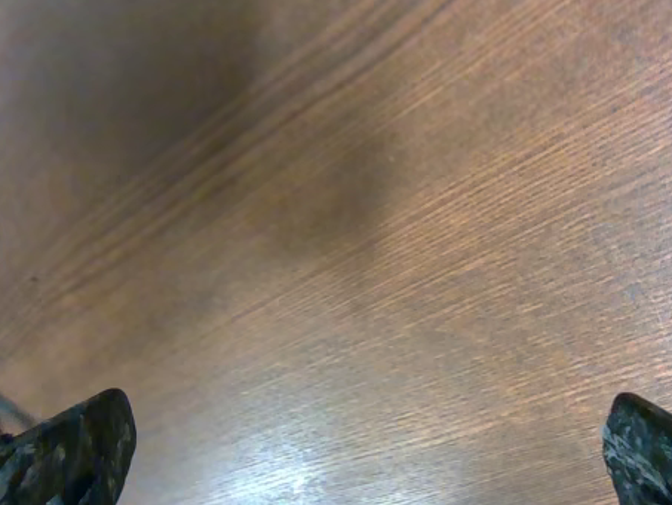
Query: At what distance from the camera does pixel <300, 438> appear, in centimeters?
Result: 29.0 cm.
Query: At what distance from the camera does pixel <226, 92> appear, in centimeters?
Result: 26.4 cm.
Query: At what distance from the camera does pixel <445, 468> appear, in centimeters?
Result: 24.9 cm.
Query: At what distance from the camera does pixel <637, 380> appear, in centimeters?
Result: 19.8 cm.
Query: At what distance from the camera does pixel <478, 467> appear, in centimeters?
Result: 24.1 cm.
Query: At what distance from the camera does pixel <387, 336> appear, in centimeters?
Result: 24.9 cm.
